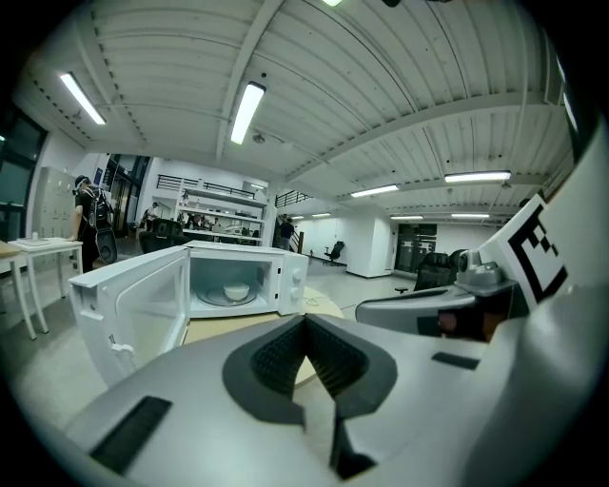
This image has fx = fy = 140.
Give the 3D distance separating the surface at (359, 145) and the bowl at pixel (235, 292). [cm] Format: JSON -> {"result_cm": 266.3}
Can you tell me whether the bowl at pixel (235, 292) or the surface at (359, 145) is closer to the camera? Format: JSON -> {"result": "bowl at pixel (235, 292)"}
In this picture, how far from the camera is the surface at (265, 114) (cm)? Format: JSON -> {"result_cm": 176.4}
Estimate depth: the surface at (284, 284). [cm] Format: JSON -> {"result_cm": 54.1}
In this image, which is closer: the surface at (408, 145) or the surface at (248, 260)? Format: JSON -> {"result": "surface at (248, 260)"}
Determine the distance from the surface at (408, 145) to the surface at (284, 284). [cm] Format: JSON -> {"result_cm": 296.6}
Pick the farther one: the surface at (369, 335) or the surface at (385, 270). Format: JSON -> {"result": "surface at (385, 270)"}
